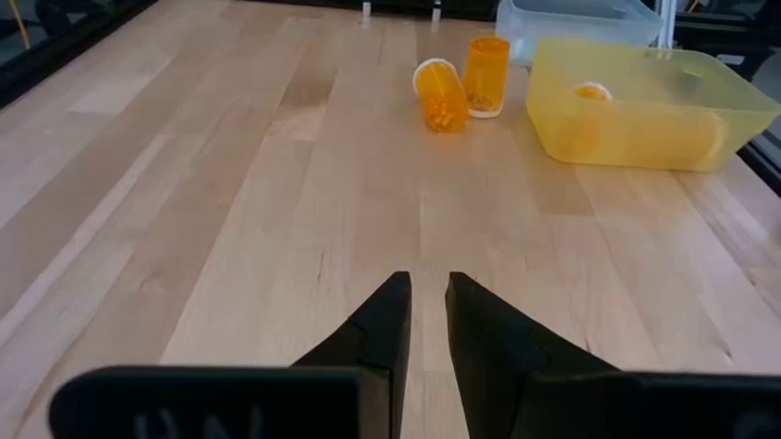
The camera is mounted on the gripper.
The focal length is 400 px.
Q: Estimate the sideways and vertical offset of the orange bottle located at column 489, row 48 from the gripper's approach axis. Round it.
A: Go 8cm right and 8cm up.
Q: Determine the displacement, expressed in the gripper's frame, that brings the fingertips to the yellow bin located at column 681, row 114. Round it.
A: Move the gripper 23cm right, 3cm up and 24cm forward.
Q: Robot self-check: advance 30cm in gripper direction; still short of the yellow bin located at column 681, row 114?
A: No
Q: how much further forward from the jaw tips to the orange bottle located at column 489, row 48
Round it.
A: Approx. 32cm.
